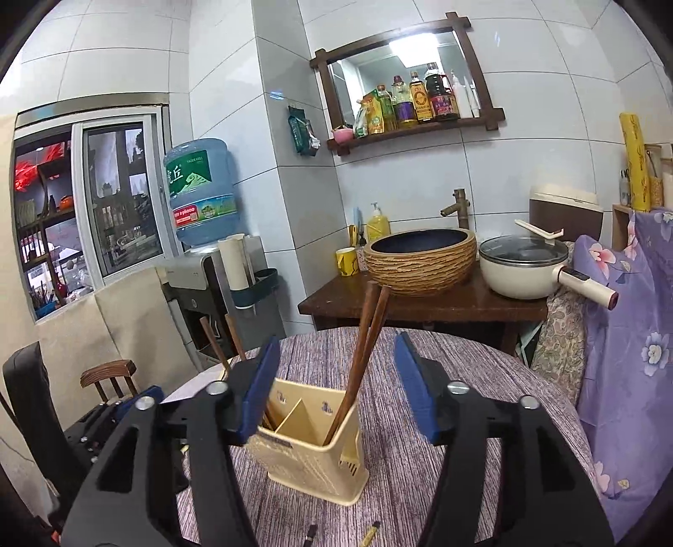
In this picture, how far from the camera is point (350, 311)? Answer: From the viewpoint of this photo, point (350, 311) is 78.6 centimeters away.
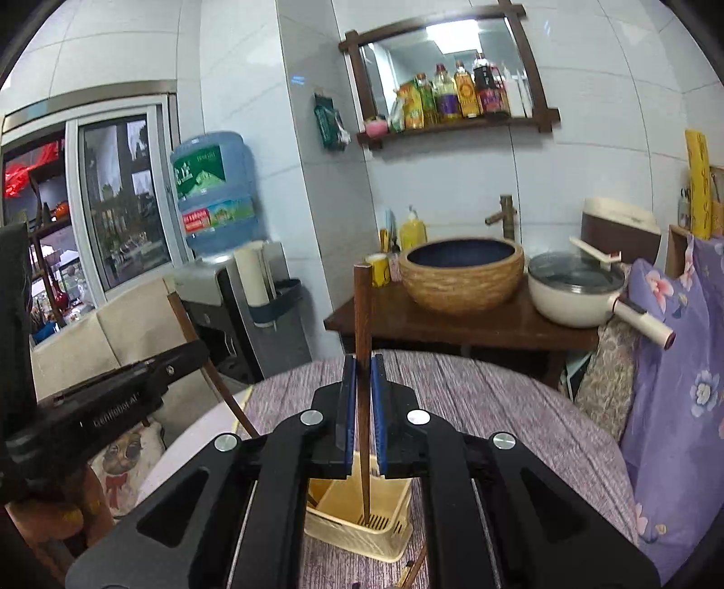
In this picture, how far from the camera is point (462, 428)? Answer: From the viewpoint of this photo, point (462, 428) is 38.6 centimeters away.
